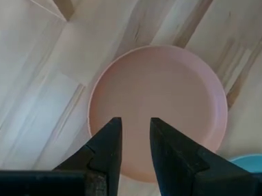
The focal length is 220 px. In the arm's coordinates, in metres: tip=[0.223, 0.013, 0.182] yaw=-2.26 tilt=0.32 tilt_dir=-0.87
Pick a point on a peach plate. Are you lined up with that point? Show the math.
Peach plate: pixel (158, 94)
Where the gripper would land: (117, 98)
Error right in the image ≈ 0.057 m
Error up in the image ≈ 0.005 m
Image right, in the arm's axes = (cos(yaw), sin(yaw)) = (cos(-2.26), sin(-2.26)) = (-0.636, -0.772)
Image up, in the arm's axes = (-sin(yaw), cos(yaw)) = (0.772, -0.636)
Move = error right × image right + error up × image up = 0.057 × (-0.636, -0.772) + 0.005 × (0.772, -0.636) = (-0.032, -0.047) m
Target = tip + move = (0.223, 0.013) + (-0.032, -0.047) = (0.191, -0.034) m
Length of the move = √((-0.032)² + (-0.047)²) = 0.057 m
Lined up (within 0.02 m)? 0.057 ≥ 0.02, so no
